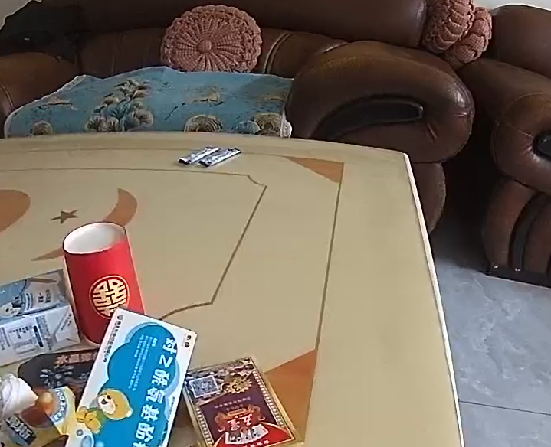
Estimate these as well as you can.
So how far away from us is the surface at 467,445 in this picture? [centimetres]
79.6
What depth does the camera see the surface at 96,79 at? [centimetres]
167.3
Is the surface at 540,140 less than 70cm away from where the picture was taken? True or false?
False.
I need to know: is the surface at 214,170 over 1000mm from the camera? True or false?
False.
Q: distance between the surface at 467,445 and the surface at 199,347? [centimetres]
69.6
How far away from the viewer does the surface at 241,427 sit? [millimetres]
272
